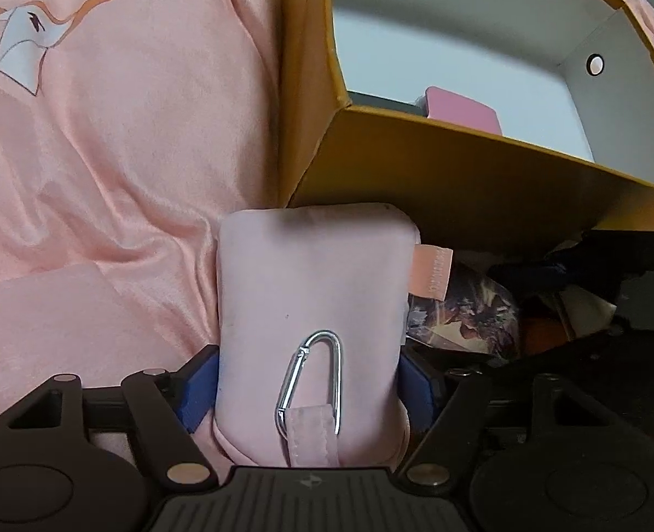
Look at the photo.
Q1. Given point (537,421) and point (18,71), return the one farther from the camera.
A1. point (18,71)

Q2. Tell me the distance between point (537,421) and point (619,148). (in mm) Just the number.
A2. 324

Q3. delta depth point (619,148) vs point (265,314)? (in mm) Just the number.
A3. 144

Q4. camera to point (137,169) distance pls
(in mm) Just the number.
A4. 178

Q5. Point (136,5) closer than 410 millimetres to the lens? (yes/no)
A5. yes

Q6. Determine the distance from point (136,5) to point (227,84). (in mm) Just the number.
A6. 97

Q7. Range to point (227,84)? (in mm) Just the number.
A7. 210

